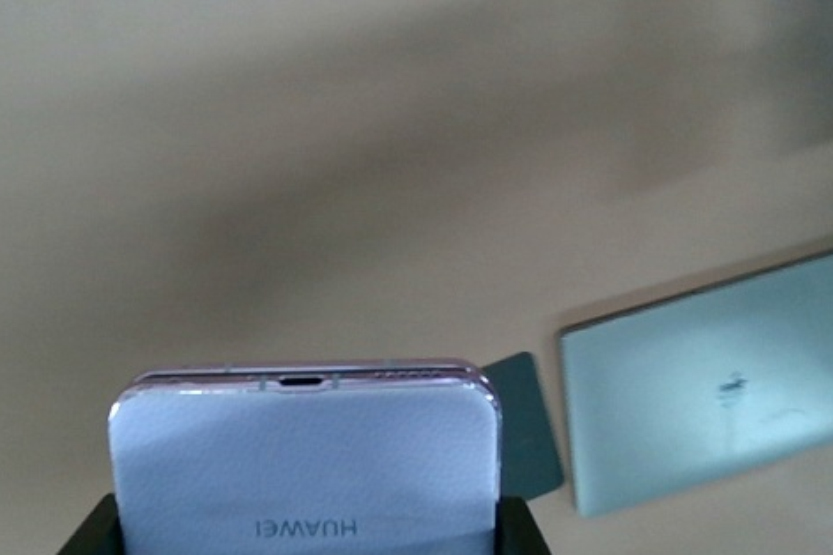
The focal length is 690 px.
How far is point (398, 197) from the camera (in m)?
0.494
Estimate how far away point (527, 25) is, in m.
0.461
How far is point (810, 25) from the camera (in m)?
0.496
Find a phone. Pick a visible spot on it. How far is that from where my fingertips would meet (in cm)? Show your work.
Where the fingertips would meet: pixel (314, 519), depth ≈ 16.4 cm
Phone: pixel (306, 504), depth ≈ 13.0 cm
Forward = object depth − fingertip depth = 13.0 − 16.4 = -3.4 cm
Right of the fingertips ≈ 0.1 cm
Down from the fingertips ≈ -1.6 cm
Straight-line distance = √(forward² + right² + down²) = √((-3.4)² + 0.1² + (-1.6)²) = 3.8 cm
